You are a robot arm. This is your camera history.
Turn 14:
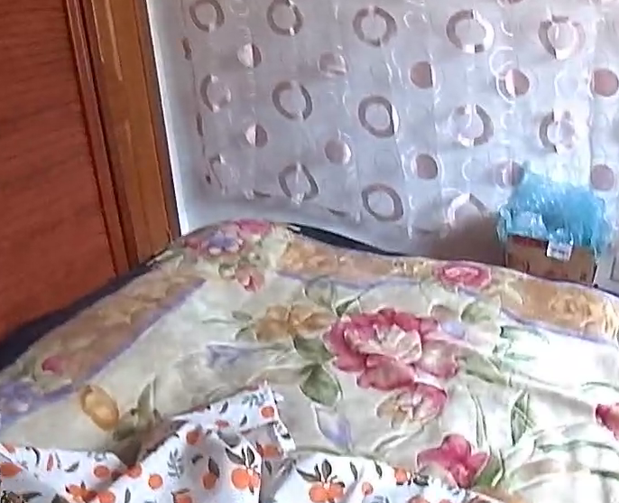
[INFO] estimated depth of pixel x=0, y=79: 37.5 inches
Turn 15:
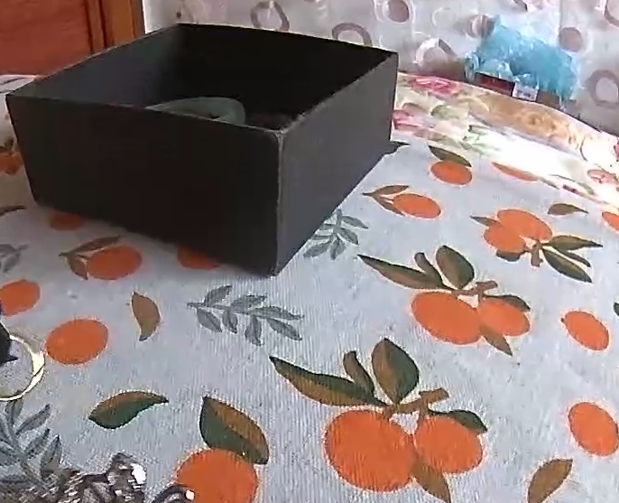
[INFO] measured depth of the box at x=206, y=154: 7.1 inches
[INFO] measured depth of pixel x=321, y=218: 8.9 inches
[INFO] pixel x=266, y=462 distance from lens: 5.4 inches
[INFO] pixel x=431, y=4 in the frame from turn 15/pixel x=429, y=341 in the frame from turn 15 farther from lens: pixel x=431, y=4 in the frame from turn 15
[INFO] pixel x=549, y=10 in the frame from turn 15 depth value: 68.2 inches
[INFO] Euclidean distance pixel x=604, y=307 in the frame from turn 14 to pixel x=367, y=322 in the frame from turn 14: 21.2 inches
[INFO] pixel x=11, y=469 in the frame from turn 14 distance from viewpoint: 13.6 inches
